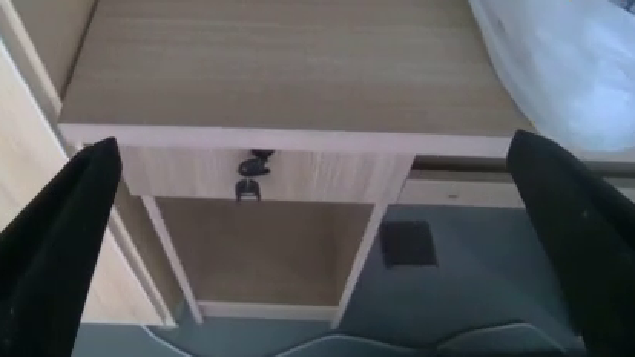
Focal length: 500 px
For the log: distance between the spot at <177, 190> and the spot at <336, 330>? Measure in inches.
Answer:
24.1
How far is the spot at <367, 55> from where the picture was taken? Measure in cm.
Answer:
47.6
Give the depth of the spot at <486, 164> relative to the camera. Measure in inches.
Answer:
21.1
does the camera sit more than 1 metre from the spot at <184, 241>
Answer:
No
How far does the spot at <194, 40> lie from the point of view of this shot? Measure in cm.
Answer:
46.9
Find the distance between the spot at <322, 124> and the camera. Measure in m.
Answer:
0.427
